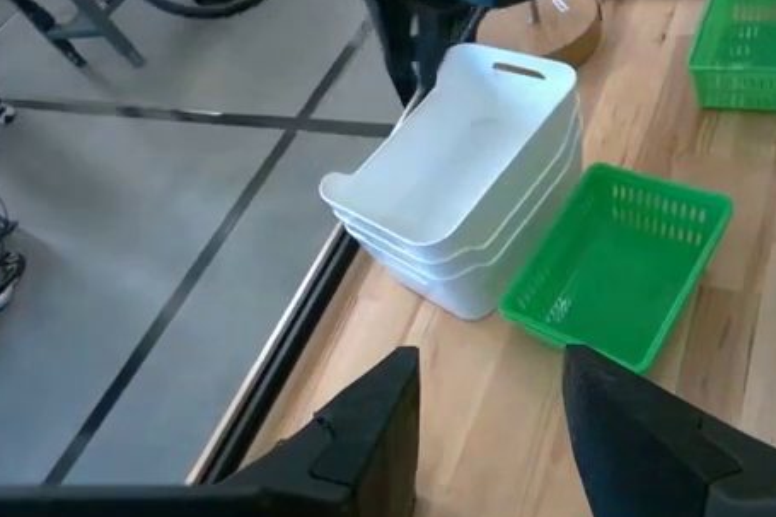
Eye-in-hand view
> To keep a napkin apart from the green basket at (608, 278), which side of the photo, left or right, should it be placed on?
left
> Which side of the photo is the green basket at (608, 278) on, left or right?
right
